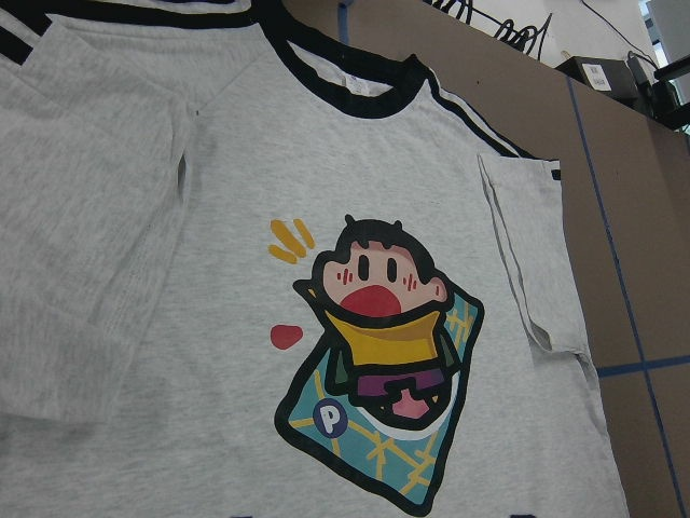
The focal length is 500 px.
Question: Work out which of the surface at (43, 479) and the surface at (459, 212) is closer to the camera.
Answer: The surface at (43, 479).

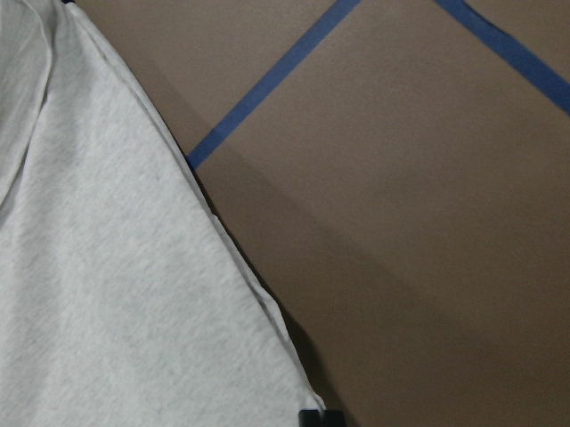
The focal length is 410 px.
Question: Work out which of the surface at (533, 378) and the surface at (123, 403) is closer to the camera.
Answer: The surface at (533, 378).

